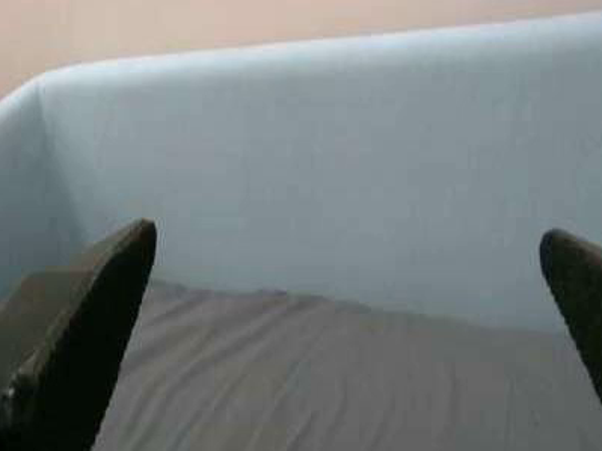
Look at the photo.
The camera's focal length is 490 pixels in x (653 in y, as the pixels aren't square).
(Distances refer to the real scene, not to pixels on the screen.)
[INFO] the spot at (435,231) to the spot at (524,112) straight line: 0.16 meters
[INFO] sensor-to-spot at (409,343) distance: 0.63 meters
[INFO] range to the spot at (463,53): 0.64 meters
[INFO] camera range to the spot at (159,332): 0.70 meters
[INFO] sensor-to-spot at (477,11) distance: 0.75 meters
